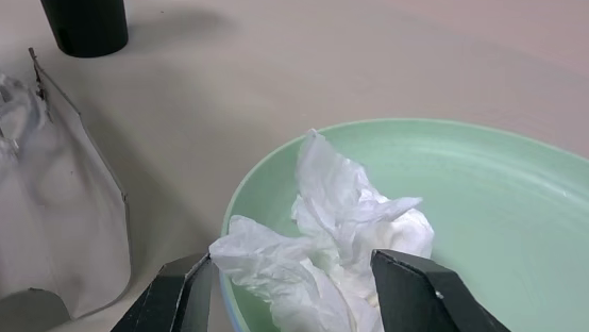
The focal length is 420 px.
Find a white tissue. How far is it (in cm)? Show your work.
Pixel: (314, 278)
Edges: (276, 325), (388, 200)
Apparent span = √((388 - 276)² + (325 - 200)²) = 168 px
True span ≈ 5.2 cm
Depth = focal length × true span / apparent span = 420 × 5.2 / 168 = 13.0 cm
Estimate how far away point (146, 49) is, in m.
0.35
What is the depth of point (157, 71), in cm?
32.2
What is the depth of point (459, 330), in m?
0.07
